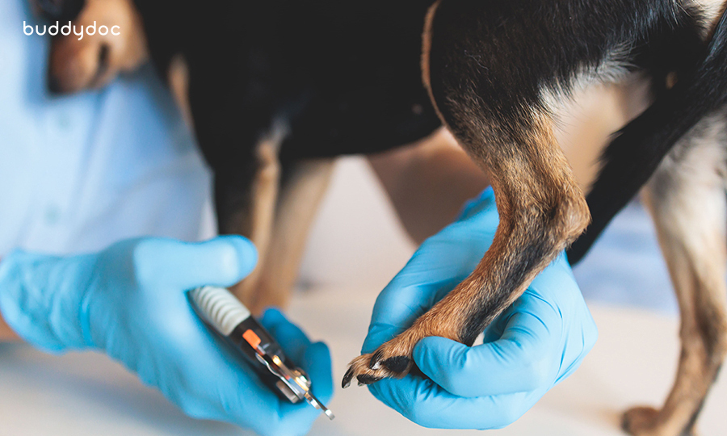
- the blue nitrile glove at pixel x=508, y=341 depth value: 26 cm.
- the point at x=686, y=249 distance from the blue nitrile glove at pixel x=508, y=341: 17 cm.
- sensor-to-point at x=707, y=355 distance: 36 cm.
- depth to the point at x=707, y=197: 36 cm.
